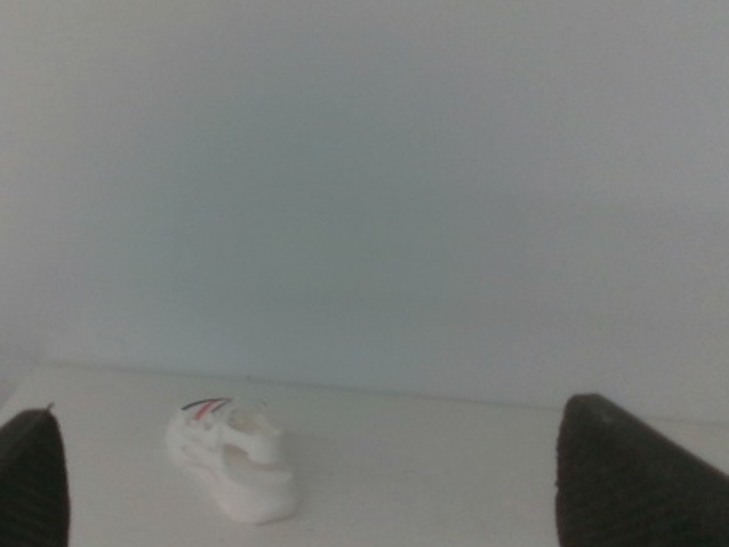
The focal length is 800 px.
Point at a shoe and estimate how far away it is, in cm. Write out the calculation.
Location: (232, 462)
Edge pixels: (187, 405), (293, 511)
Size in the image = √((293 − 187)² + (511 − 405)²) = 150 px
Actual size ≈ 10.1 cm
Depth = focal length × actual size / size in the image = 800 × 10.1 / 150 = 53.9 cm
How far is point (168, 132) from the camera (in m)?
0.607
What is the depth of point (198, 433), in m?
0.531
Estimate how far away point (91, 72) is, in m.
0.596
